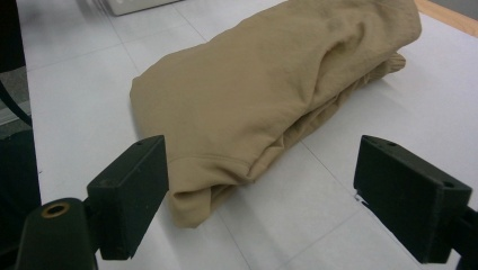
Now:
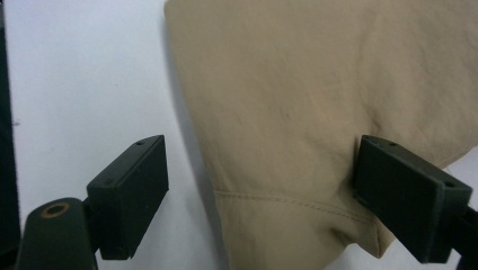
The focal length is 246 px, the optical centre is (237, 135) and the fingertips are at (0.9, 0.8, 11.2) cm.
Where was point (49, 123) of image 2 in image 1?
[60, 168]
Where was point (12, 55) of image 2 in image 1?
[37, 130]
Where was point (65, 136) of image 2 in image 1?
[71, 174]
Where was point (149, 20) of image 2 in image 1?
[121, 102]
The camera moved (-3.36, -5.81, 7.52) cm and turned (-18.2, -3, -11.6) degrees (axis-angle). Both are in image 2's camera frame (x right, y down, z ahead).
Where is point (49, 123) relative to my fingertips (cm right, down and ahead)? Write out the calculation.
In image 1: (60, 168)
Lens distortion: small
Without the rotation = (60, 168) rotated by (18.2, 3, 11.6) degrees = (79, 55)
Shift in y = 55 − 123 = -68 px
Pixels from centre = 55 − 135 = -80 px
Depth = (focal length × move down − pixels from centre × move ahead) ÷ shift = (246 × (-5.81) − (-80) × 7.52) ÷ (-68) = (-1429.26 − (-601.6)) ÷ (-68) = -827.66 ÷ (-68) = 12.2 cm
Right of the camera ≈ -9.5 cm
Down from the camera ≈ -0.6 cm
Offset = (right, down, depth) − fingertips = (-9.5, -0.6, 12.2) − (0.9, 0.8, 11.2) = (-10.4, -1.4, 1.0) cm
Would the fingertips close on that exact spot? no
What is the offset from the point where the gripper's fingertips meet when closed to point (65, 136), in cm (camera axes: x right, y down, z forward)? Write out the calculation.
In image 1: (71, 174)
Lens distortion: small
Without the rotation = (71, 174) rotated by (18.2, 3, 11.6) degrees = (89, 63)
Shift in y = 63 − 136 = -73 px
Pixels from centre = 63 − 135 = -72 px
Depth = (focal length × move down − pixels from centre × move ahead) ÷ shift = (246 × (-5.81) − (-72) × 7.52) ÷ (-73) = (-1429.26 − (-541.44)) ÷ (-73) = -887.82 ÷ (-73) = 12.2 cm
Right of the camera = (x − centre x) × depth ÷ focal length = (65 − 237) × 12.2 ÷ 246 = -8.5 cm
Down from the camera = (y − centre y) × depth ÷ focal length = (136 − 135) × 12.2 ÷ 246 = 0.0 cm
Offset = (right, down, depth) − fingertips = (-8.5, 0.0, 12.2) − (0.9, 0.8, 11.2) = (-9.4, -0.8, 1.0) cm
Would the fingertips close on that exact spot? no
